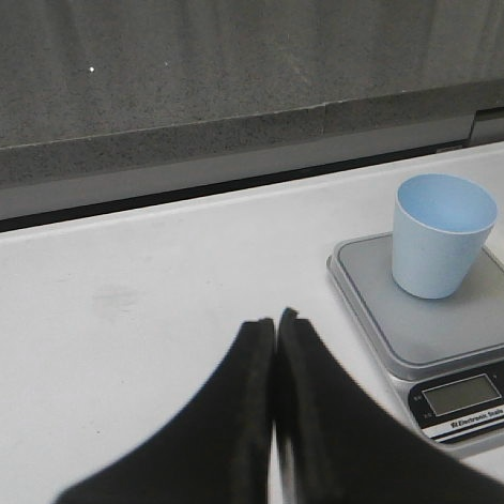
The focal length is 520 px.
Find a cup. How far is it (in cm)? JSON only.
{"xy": [446, 214], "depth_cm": 43.2}
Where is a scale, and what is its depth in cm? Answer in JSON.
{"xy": [482, 377], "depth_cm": 39.8}
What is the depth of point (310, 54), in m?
0.674
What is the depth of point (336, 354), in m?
0.436
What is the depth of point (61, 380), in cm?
41.3
